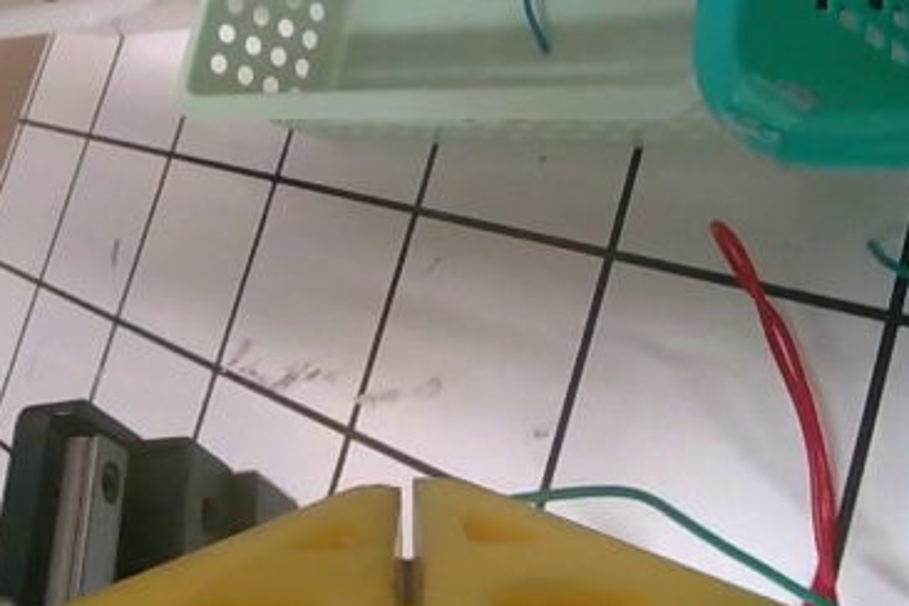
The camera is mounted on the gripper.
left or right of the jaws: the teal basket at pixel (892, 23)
For the teal basket at pixel (892, 23), it's right.
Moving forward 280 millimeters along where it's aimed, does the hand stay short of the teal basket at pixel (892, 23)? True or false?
False
